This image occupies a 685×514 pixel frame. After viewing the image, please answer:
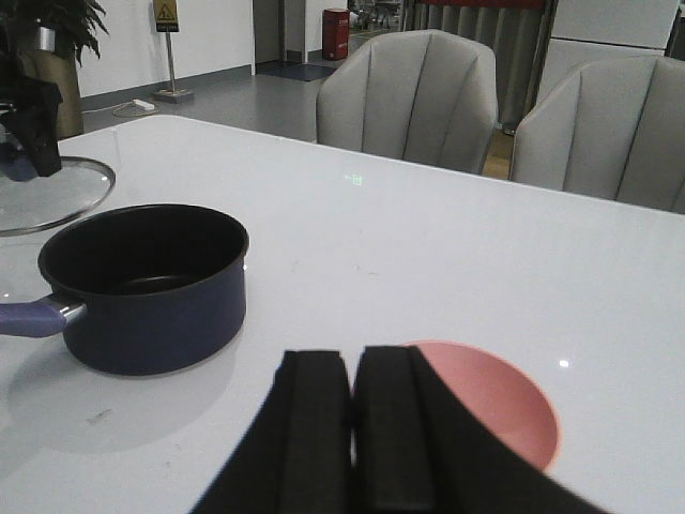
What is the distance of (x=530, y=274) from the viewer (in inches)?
24.26

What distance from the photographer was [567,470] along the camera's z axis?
377mm

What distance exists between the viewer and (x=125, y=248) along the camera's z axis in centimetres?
52.4

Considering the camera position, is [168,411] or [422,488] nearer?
[422,488]

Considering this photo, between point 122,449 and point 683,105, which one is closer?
point 122,449

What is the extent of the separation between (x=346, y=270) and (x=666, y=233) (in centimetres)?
45.7

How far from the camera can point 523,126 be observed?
1.169 meters

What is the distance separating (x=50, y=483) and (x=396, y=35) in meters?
1.303

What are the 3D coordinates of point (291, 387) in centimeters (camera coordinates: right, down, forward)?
(-0.9, 2.6, 9.5)

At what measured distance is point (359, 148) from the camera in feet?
4.744

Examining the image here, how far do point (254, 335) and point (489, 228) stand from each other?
15.03 inches

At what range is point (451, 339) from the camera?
1.652 feet

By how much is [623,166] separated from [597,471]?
991 millimetres

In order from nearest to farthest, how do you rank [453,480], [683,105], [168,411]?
[453,480] < [168,411] < [683,105]

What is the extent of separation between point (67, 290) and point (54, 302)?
13mm

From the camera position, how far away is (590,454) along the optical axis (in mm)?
390

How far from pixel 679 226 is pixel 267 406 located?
82.5 cm

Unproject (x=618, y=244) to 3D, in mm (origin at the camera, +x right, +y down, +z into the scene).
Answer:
(364, 0, 695)

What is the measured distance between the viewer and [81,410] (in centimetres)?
40.4

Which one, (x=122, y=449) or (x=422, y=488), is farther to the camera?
(x=122, y=449)

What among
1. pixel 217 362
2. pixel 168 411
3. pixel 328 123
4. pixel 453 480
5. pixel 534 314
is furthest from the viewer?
pixel 328 123

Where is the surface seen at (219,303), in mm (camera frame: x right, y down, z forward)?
(-100, 49, 439)

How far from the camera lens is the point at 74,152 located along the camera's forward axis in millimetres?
908
